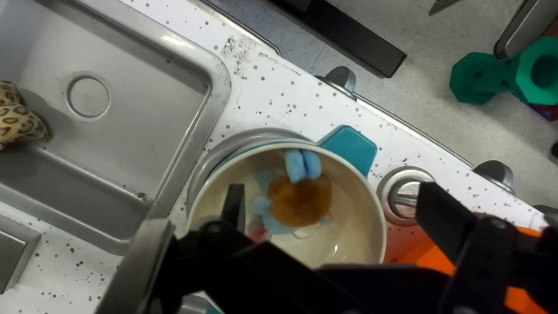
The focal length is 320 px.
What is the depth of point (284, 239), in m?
0.232
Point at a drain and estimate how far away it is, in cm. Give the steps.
Position in the image: (88, 93)
Endpoints: (67, 97), (108, 97)
Size in the image = 108 − 67 = 41 px
Real size ≈ 4.0 cm
Distance = focal length × real size / size in the image = 320 × 4.0 / 41 = 31.2 cm
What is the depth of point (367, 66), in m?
0.806
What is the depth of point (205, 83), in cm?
31.7
